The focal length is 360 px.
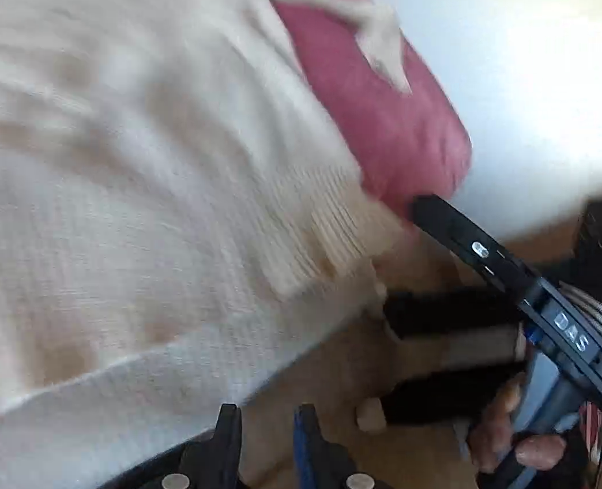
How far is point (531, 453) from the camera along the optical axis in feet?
0.417

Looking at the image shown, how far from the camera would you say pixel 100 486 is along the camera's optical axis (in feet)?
0.292

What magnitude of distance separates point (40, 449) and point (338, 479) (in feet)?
0.315

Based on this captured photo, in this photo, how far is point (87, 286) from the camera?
97 millimetres

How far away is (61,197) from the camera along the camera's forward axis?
9.7 centimetres

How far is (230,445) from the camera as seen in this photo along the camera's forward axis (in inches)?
3.25

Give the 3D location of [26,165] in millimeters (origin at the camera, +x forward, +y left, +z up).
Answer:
(91, 88, 32)

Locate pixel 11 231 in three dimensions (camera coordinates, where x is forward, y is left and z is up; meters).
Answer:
(0.083, 0.087, 0.009)

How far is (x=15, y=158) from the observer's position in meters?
0.089

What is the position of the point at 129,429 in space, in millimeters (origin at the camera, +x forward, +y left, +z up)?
(105, 62, -65)

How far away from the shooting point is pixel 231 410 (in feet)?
0.327

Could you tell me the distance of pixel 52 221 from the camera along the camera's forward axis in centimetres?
9.3

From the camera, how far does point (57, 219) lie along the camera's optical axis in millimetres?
95

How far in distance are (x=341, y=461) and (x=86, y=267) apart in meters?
0.096
